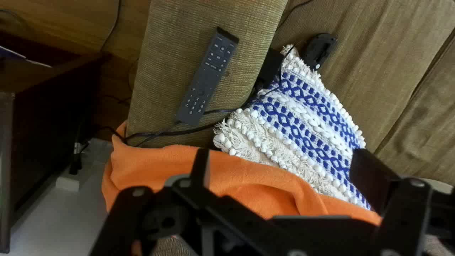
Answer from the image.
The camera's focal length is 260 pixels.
**Planning a pinch grasp on the remote: how wide is it? Measure in millimeters.**
45 millimeters.

**Give the depth of the remote relative to the camera. Measure in millimeters.**
447 millimeters.

**Please, the length of the remote? Measure in millimeters.**
180 millimeters.

**So how far is the remote at x=223, y=42 from the towel at x=274, y=192? Measure in millimeters.**
285 millimeters.

